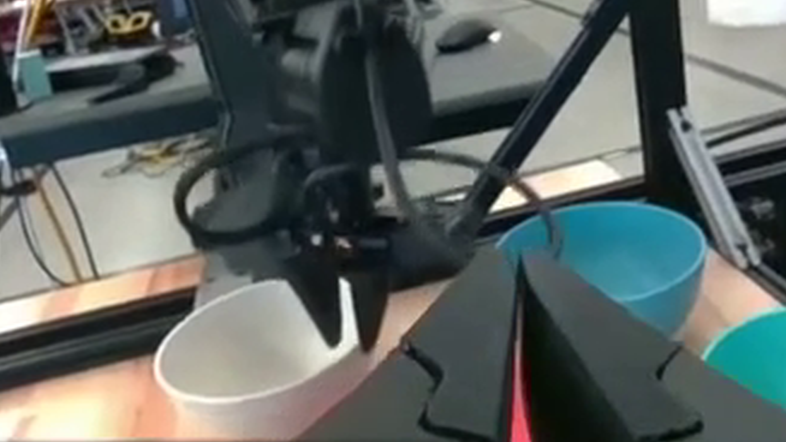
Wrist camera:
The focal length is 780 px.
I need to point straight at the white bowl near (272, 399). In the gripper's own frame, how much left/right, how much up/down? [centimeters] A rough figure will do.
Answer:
left 11 centimeters, down 23 centimeters
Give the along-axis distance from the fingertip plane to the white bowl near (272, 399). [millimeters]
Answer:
275 millimeters
